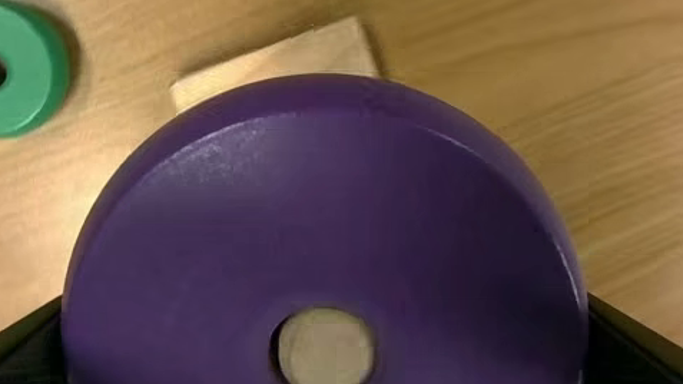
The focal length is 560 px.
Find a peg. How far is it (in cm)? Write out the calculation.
Pixel: (327, 353)
Edges: (277, 353), (374, 353)
Size in pixels = 374 − 277 = 97 px
Physical size ≈ 1.3 cm
Depth = focal length × physical size ÷ size in pixels = 560 × 1.3 ÷ 97 = 7.5 cm
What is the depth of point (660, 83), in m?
0.28
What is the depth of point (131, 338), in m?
0.07
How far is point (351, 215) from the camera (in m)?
0.07
